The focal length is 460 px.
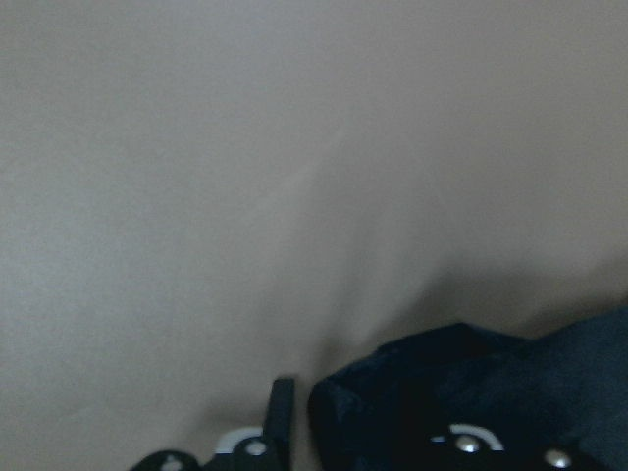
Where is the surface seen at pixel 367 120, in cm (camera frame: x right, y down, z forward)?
(1.9, -4.3, 16.6)

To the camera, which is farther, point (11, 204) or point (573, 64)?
point (573, 64)

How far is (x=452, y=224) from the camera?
172 millimetres

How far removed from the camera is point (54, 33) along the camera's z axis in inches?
5.65

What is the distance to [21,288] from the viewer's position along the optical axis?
137 mm

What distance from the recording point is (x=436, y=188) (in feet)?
0.561

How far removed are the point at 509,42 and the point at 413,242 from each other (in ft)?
0.297

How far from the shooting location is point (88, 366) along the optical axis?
141mm

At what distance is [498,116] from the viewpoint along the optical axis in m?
0.179

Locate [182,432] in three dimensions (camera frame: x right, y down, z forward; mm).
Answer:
(-42, 62, 146)

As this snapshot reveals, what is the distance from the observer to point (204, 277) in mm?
150

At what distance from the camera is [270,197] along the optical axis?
6.14 inches

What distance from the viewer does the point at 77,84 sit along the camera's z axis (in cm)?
14.4

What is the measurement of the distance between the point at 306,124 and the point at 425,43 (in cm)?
5.7

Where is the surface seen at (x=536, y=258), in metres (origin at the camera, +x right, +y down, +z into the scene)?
(0.087, 0.008, 0.180)

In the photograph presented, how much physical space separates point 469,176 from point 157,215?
0.114m

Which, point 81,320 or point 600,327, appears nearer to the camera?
point 81,320

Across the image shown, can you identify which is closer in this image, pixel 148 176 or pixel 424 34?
pixel 148 176

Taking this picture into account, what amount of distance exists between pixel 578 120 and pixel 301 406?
15.8 cm

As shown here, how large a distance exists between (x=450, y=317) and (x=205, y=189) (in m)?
0.100

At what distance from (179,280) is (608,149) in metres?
0.180
